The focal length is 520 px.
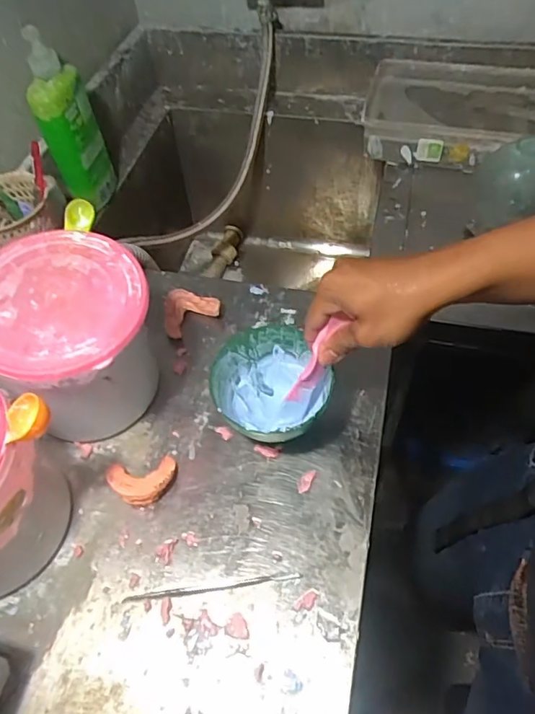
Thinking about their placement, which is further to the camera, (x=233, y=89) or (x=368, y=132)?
(x=233, y=89)

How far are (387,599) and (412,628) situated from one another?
0.247 ft

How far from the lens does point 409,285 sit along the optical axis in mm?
406

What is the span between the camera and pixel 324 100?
89.9cm

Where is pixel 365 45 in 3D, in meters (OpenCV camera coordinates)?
(0.162, -0.511, 0.850)

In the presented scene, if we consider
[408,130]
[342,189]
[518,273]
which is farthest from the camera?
[342,189]

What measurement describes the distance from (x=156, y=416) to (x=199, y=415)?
0.048 metres

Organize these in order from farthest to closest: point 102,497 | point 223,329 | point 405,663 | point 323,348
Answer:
1. point 405,663
2. point 223,329
3. point 102,497
4. point 323,348

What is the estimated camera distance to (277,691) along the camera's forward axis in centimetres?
42.0

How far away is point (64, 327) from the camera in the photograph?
1.445 feet

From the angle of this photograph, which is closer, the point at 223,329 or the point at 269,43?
the point at 223,329

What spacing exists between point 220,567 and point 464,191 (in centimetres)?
60.6

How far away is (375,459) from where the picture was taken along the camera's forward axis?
52.5 cm

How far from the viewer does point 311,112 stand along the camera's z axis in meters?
0.884

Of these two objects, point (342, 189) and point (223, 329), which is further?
point (342, 189)

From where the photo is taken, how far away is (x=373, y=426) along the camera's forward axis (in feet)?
1.797

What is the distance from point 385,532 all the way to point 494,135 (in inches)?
35.00

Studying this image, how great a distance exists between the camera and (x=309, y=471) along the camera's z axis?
0.523m

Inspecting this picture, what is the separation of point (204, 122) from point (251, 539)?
740mm

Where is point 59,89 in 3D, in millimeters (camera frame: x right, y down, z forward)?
(-253, -326, 630)

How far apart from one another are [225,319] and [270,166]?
448 millimetres

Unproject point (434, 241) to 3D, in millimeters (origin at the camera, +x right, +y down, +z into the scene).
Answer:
(229, -158, 711)

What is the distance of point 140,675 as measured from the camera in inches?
17.00
